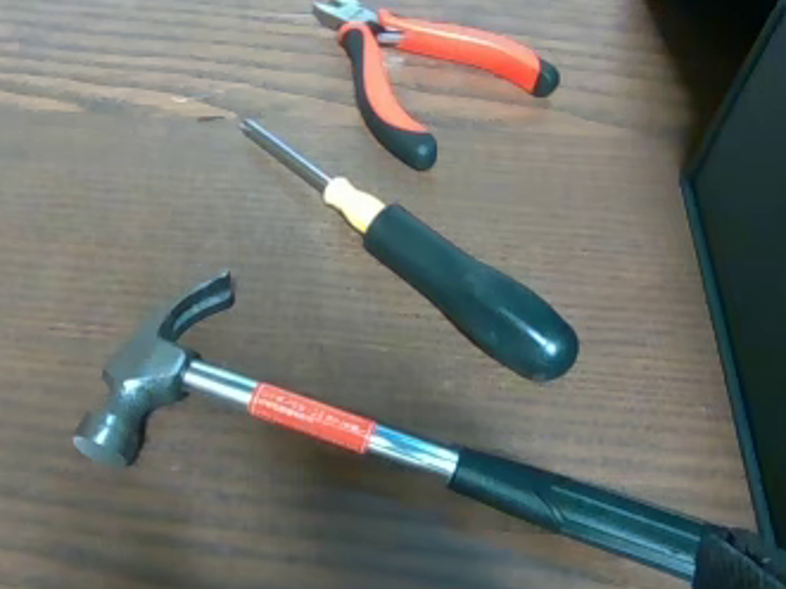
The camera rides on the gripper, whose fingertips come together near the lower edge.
The lateral offset of the pliers from the gripper fingertips is 1.9 cm right.
Along the tool axis, the pliers sit beyond the tool tip by 26.7 cm.
The hammer at x=157, y=371 lies to the gripper's left.
Moving straight along its axis, the tool tip reaches the level of the hammer at x=157, y=371 after 11.4 cm.
